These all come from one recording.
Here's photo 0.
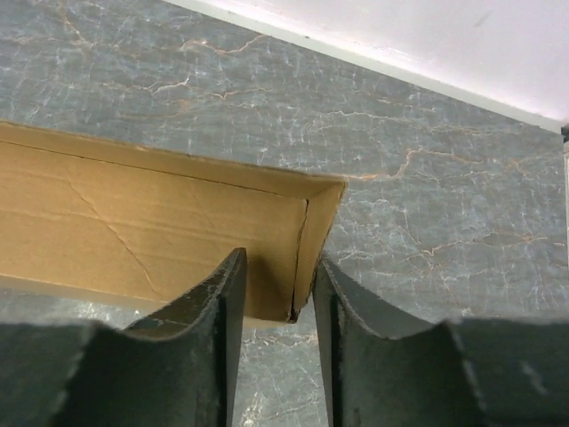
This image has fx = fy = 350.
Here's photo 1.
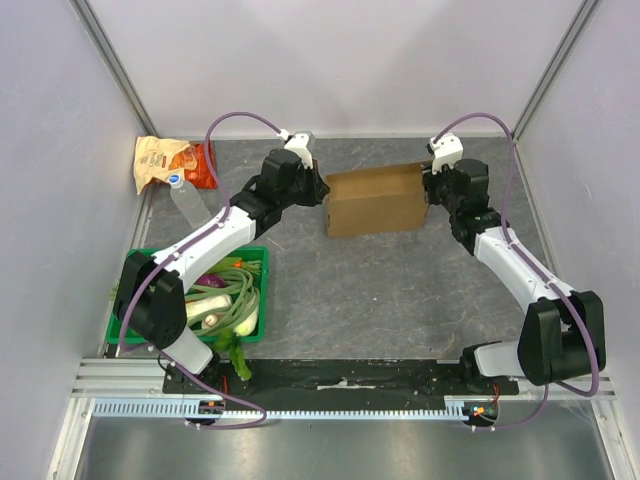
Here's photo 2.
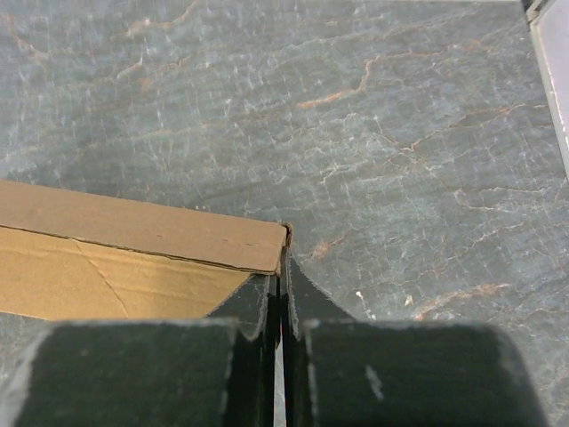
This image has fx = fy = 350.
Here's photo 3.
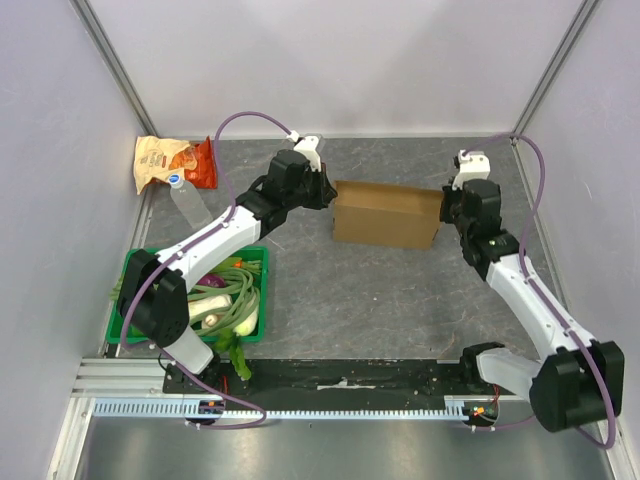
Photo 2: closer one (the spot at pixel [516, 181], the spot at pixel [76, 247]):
The spot at pixel [76, 247]
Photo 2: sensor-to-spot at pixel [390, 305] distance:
33.2 cm
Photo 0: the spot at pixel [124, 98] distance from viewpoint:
37.9 cm
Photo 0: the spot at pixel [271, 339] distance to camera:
32.1 cm
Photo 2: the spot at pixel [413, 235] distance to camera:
35.3 cm
